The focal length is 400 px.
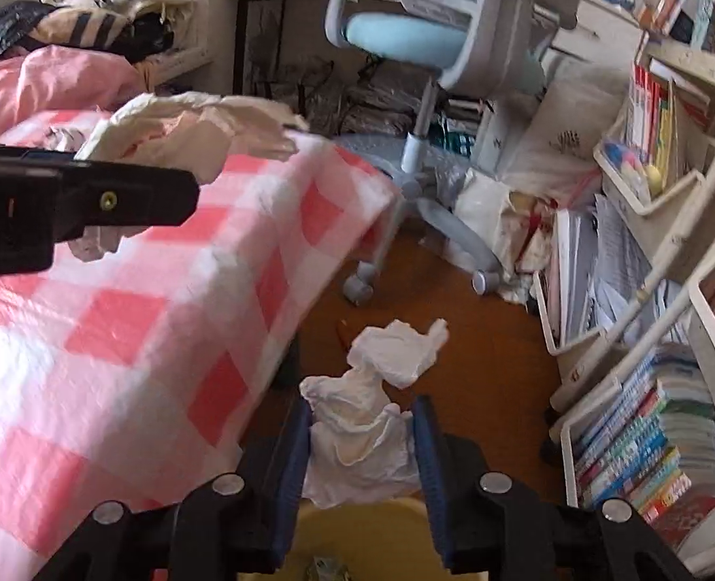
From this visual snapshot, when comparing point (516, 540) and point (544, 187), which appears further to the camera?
point (544, 187)

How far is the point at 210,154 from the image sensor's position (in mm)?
121

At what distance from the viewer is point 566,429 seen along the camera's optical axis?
53.6 centimetres

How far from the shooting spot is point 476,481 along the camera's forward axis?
0.238ft

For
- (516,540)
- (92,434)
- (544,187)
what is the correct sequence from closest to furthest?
(516,540) < (92,434) < (544,187)

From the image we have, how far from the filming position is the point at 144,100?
0.310 ft

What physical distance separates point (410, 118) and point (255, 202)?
1.22 meters

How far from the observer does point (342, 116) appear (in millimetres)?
1361

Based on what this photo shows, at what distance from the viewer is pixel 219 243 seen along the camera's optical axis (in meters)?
0.27

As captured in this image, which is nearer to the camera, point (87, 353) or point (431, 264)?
point (87, 353)

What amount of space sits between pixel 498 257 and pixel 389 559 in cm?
70.9

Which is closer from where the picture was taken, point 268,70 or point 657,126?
point 657,126

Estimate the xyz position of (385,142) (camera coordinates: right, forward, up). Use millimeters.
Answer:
(76, 1066, 413)

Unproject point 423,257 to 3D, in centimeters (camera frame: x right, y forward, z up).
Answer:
(16.6, 100.3, 8.3)

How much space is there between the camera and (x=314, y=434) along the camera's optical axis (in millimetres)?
106

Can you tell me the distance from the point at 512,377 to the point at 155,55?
112.9cm

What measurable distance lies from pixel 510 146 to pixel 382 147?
0.34 metres

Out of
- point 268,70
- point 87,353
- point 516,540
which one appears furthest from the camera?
point 268,70

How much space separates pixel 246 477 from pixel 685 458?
58.9 cm

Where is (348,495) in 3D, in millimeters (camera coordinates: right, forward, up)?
(-3, 114, -63)

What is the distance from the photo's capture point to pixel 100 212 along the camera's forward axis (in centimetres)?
8.7

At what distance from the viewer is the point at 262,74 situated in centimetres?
139.4

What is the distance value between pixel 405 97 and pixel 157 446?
1444 mm
